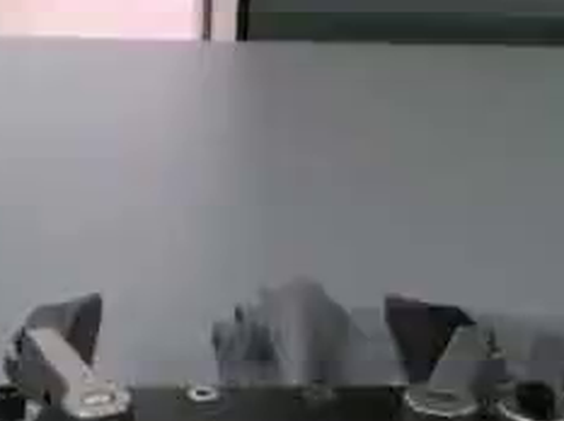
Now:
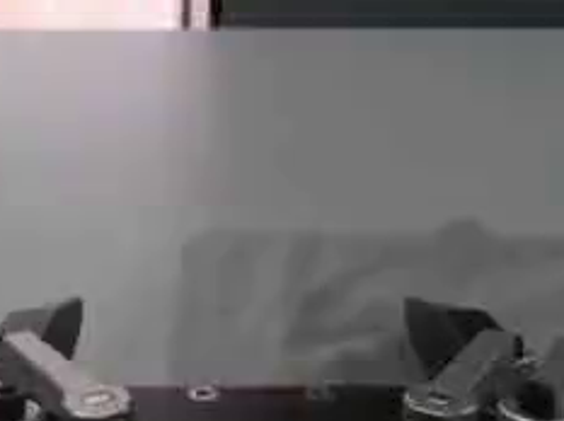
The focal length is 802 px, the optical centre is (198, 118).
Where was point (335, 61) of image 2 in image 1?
[372, 75]
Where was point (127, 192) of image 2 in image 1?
[187, 189]
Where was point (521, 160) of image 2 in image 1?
[559, 169]
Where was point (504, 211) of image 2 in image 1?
[547, 214]
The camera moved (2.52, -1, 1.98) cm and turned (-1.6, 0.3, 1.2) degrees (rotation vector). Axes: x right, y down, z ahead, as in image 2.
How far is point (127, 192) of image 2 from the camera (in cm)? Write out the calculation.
Match in image 1: (187, 189)
Lens distortion: small
With the camera's turn undone = (187, 189) rotated by (1.6, -0.3, -1.2) degrees = (184, 167)
Parallax in x = 184 - 127 = 57 px
Pixels from centre = 184 - 198 = -14 px
Depth = (focal length * move right - pixels from centre * move ahead) / parallax = (802 * 2.52 - (-14) * 1.98) / 57 = (2021.04 - (-27.72)) / 57 = 2048.76 / 57 = 35.9 cm
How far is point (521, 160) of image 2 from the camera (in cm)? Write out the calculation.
Match in image 1: (559, 169)
Lens distortion: small
With the camera's turn undone = (559, 169) rotated by (1.6, -0.3, -1.2) degrees = (554, 139)
Parallax in x = 554 - 521 = 33 px
Pixels from centre = 554 - 198 = 356 px
Depth = (focal length * move right - pixels from centre * move ahead) / parallax = (802 * 2.52 - 356 * 1.98) / 33 = (2021.04 - 704.88) / 33 = 1316.16 / 33 = 39.9 cm
